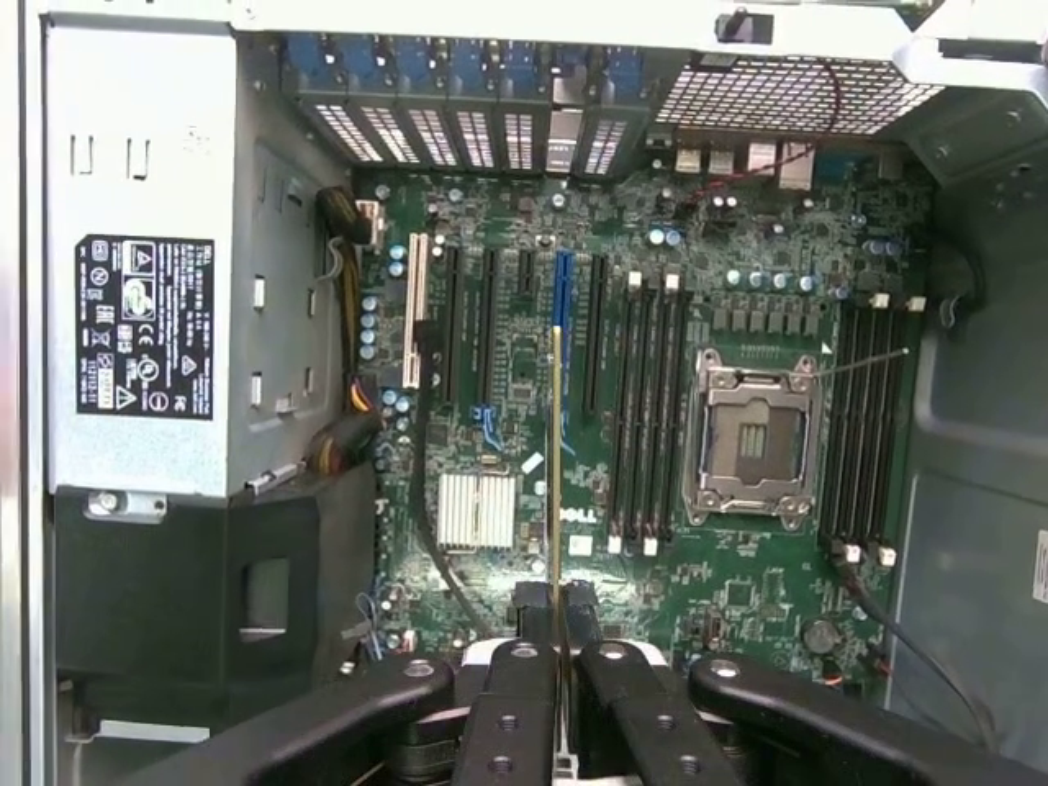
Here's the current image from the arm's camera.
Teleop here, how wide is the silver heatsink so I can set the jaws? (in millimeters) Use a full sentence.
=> Edge to edge, the silver heatsink spans 43 mm.
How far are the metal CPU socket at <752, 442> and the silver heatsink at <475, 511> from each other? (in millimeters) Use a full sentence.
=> Between the metal CPU socket at <752, 442> and the silver heatsink at <475, 511>, the distance is 165 mm.
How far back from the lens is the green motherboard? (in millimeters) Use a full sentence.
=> The green motherboard appears at a camera distance of 369 mm.
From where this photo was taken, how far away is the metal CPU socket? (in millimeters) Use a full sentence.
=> Relative to the camera, the metal CPU socket sits at a depth of 372 mm.
